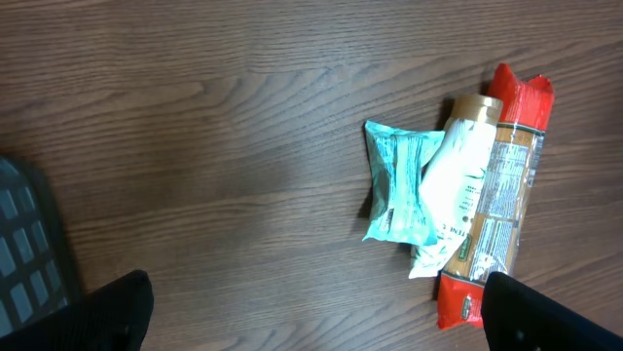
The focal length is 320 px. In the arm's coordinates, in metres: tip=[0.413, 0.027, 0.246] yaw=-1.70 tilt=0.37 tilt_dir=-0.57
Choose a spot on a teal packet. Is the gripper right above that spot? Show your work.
Teal packet: at (401, 149)
Going straight down, the gripper lands at: (273, 179)
Gap right in the image ~ 0.129 m
Gap up in the image ~ 0.035 m
Image right, in the arm's axes = (cos(yaw), sin(yaw)) = (cos(-1.70), sin(-1.70)) = (-0.129, -0.992)
Image up, in the arm's axes = (-sin(yaw), cos(yaw)) = (0.992, -0.129)
Move = gap right * image right + gap up * image up = 0.129 * (-0.129, -0.992) + 0.035 * (0.992, -0.129) = (0.018, -0.132) m
New position = tip + move = (0.413, 0.027) + (0.018, -0.132) = (0.431, -0.105) m
Length of the move = sqrt(0.018**2 + (-0.132)**2) = 0.133 m
Lined up (within 0.02 m)? 0.133 >= 0.02, so no
